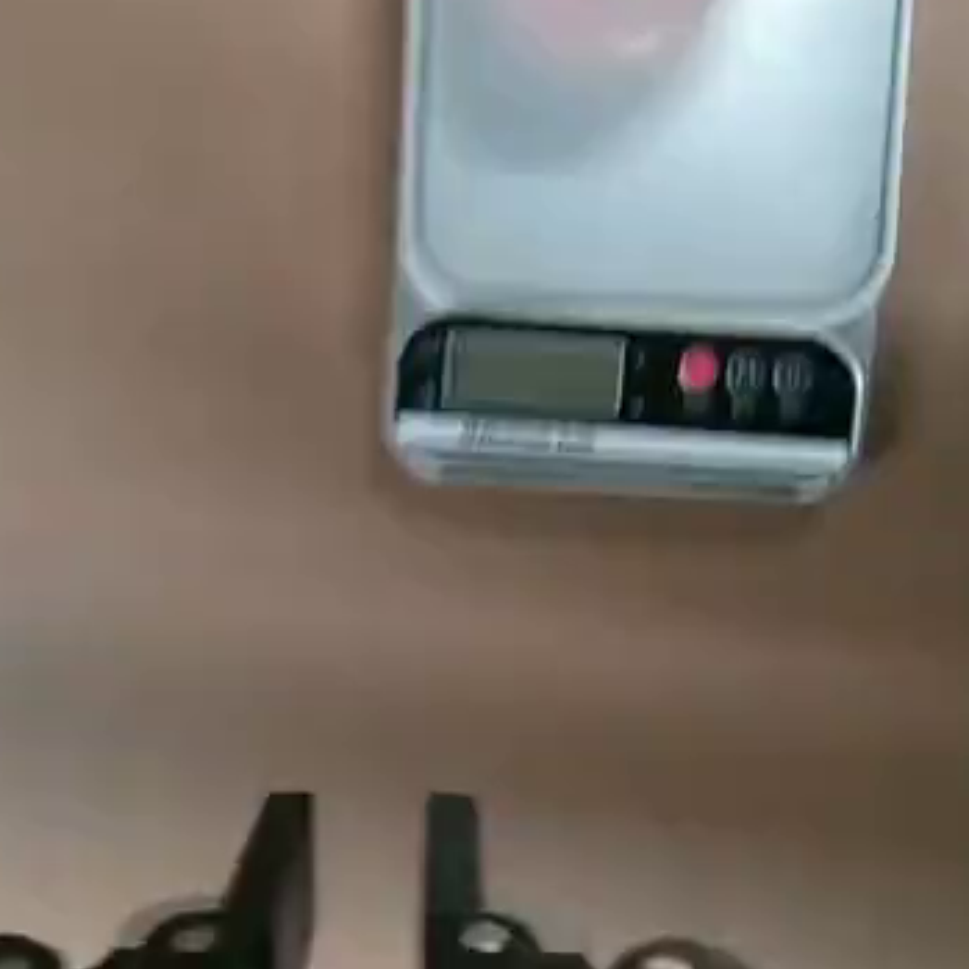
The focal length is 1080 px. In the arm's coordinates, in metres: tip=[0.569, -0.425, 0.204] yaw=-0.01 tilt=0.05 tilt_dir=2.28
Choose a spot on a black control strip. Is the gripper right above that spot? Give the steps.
Black control strip: at (620, 376)
Going straight down, the gripper lands at: (437, 599)
Gap right in the picture ≈ 0.057 m
Gap up in the picture ≈ 0.074 m
Picture right, in the arm's axes = (cos(yaw), sin(yaw)) = (cos(-0.01), sin(-0.01)) = (1.000, -0.010)
Picture up, in the arm's axes = (-sin(yaw), cos(yaw)) = (0.010, 1.000)
Move = gap right × picture right + gap up × picture up = 0.057 × (1.000, -0.010) + 0.074 × (0.010, 1.000) = (0.058, 0.073) m
Goal = tip + move = (0.569, -0.425) + (0.058, 0.073) = (0.627, -0.352) m
Distance to move = √(0.058² + 0.073²) = 0.093 m
Lined up (within 0.02 m)? 0.093 ≥ 0.02, so no
